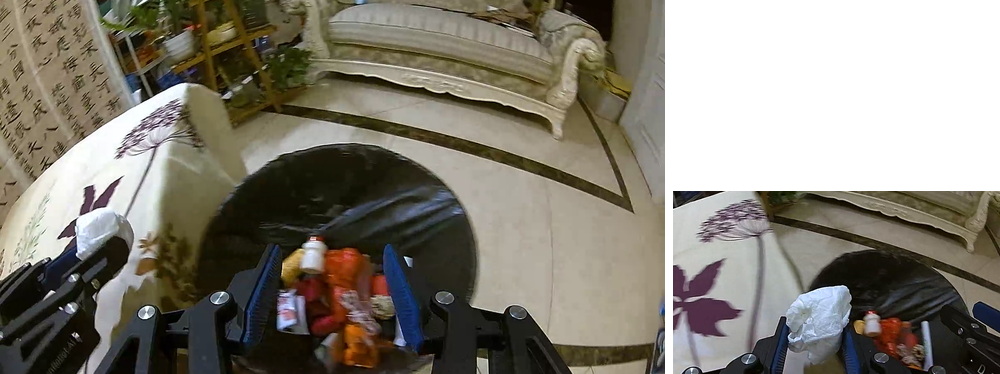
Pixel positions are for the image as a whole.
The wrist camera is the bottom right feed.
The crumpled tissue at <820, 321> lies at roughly 9.9 centimeters from the camera.
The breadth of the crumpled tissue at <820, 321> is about 3.2 centimeters.
